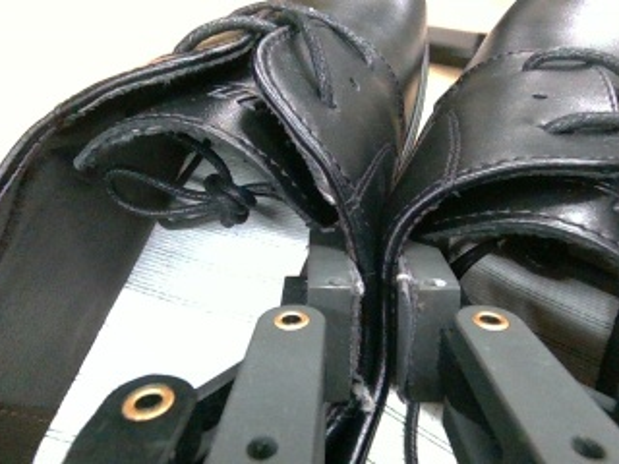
From the spot at [351, 198], how far is the spot at [167, 339] (cm)?

Around 15.7 centimetres.

Checking: how far is the shoes located at [378, 163] from my camera right now (cm)?

Around 10.1 centimetres.

Does the spot at [428, 221] lie beyond 20 centimetres of the camera?

No.

When you look at this picture and think about how far things are from the camera, which would you say is nearer, the spot at [376, 360] or the spot at [231, 234]?

The spot at [376, 360].

Depth to the spot at [416, 358], please. I need it in cm.

Around 7.7 centimetres.

In this picture, how far from the camera is the spot at [351, 198] (cm)?

Around 8.6 centimetres.

Which is the more distant of the spot at [167, 339] and the spot at [252, 142]?

The spot at [167, 339].

What's the straight distance from the shoes located at [378, 163] over to the spot at [416, 358] (cm)?

Around 4.7 centimetres.

